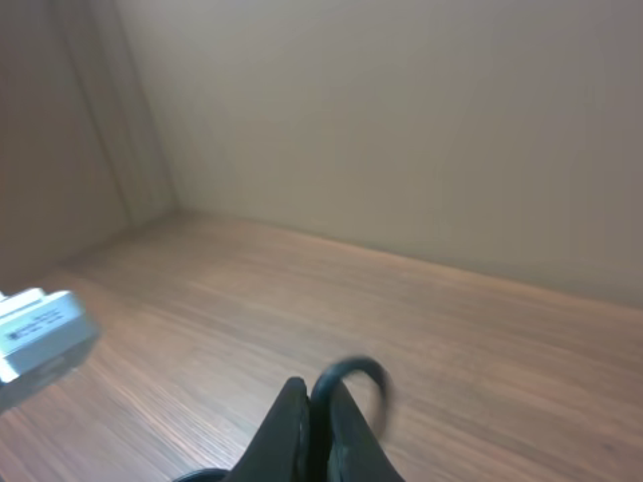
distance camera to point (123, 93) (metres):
0.84
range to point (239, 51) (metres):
0.66
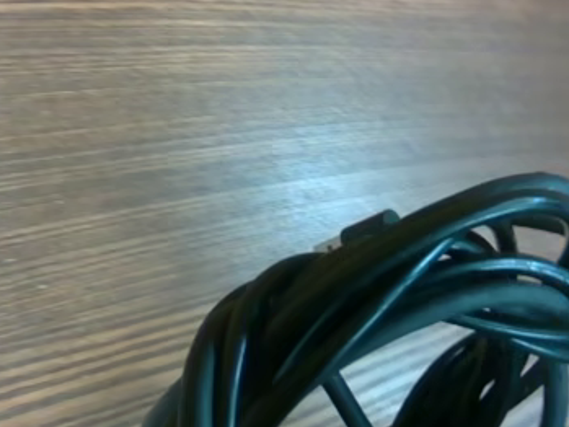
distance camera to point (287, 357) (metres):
0.08
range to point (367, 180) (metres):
0.28
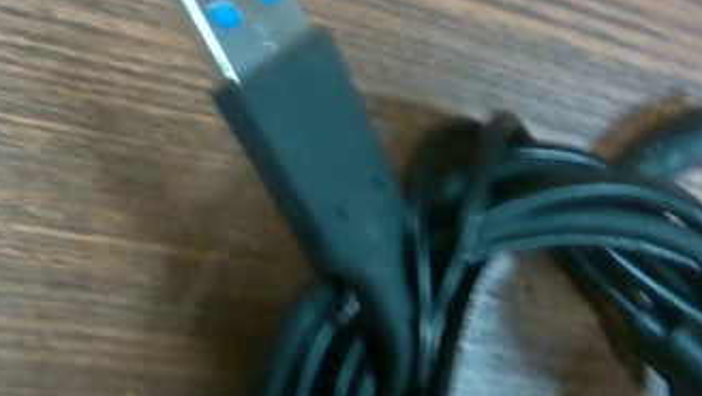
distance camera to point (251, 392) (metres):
0.11
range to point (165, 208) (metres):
0.10
